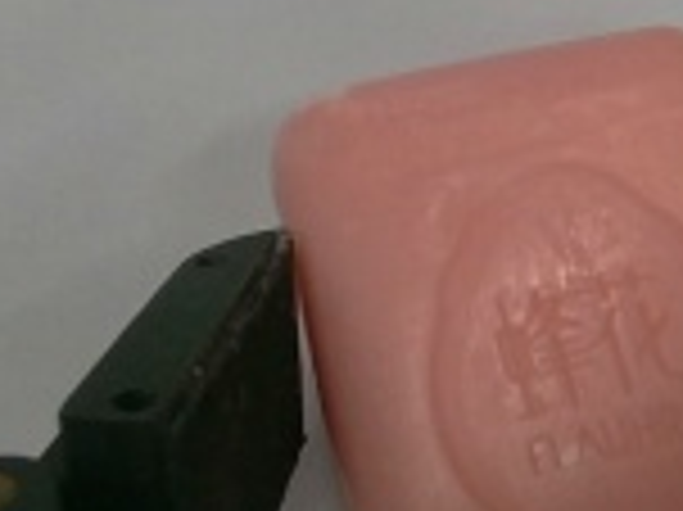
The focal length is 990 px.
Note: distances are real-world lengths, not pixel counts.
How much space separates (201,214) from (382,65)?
0.033 m

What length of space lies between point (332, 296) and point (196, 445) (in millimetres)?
21

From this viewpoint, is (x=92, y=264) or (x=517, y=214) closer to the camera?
(x=517, y=214)

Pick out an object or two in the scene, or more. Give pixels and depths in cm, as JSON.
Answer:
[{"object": "pink soap bar", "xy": [608, 400], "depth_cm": 7.9}]

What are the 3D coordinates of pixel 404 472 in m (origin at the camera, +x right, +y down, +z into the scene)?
(0.005, 0.018, 0.080)

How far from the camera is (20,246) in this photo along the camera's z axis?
133 millimetres

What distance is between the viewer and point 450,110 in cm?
9.0

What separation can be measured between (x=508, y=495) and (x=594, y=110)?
0.045m

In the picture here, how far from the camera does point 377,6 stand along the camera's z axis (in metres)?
0.142

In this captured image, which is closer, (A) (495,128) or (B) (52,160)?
(A) (495,128)

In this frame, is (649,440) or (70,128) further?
(70,128)

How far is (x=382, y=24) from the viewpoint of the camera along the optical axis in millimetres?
141

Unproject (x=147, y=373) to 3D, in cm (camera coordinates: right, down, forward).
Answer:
(-1.4, 0.8, 7.4)

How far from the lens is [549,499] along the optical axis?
0.077 meters

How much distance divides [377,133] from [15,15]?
3.05 inches

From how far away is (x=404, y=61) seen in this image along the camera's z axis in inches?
5.46

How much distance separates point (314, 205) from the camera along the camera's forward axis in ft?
0.297

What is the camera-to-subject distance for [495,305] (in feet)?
0.272
